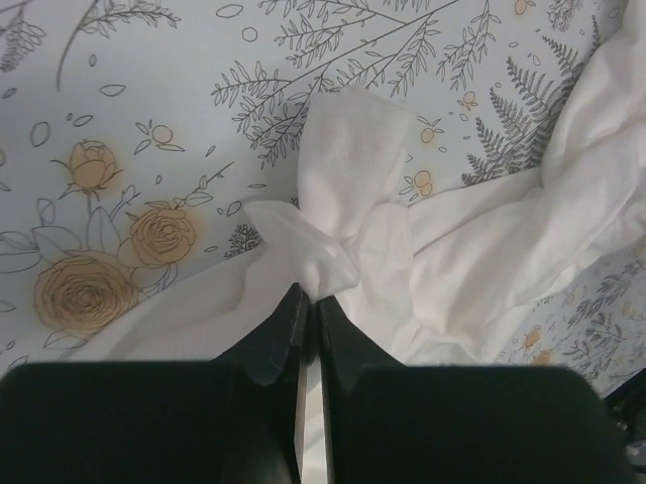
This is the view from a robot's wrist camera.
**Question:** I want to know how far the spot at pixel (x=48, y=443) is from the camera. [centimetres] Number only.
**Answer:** 2.9

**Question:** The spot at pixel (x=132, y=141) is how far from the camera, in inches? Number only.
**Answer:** 6.2

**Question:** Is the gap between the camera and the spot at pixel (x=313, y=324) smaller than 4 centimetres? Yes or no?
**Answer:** no

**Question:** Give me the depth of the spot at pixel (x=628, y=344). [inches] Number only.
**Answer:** 16.1

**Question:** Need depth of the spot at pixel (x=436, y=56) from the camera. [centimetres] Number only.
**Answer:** 20.4

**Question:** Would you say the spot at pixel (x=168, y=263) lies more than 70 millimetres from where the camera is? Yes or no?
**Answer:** yes

